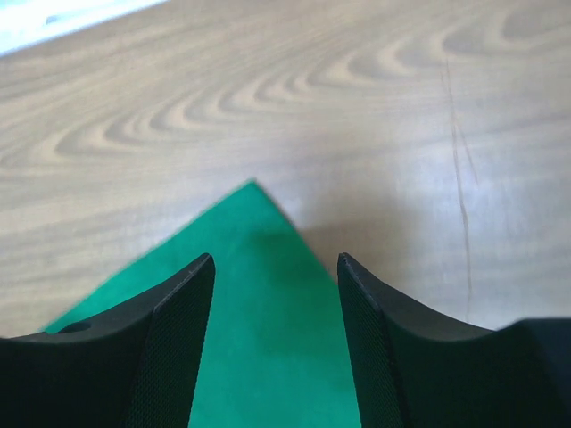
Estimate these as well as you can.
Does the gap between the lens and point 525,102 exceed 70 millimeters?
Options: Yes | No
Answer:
Yes
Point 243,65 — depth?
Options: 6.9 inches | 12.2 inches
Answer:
6.9 inches
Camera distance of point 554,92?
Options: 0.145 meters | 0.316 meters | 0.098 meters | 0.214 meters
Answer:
0.145 meters
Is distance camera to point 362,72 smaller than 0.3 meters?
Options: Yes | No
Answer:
Yes
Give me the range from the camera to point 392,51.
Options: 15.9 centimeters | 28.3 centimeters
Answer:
15.9 centimeters
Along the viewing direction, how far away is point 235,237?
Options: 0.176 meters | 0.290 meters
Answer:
0.176 meters
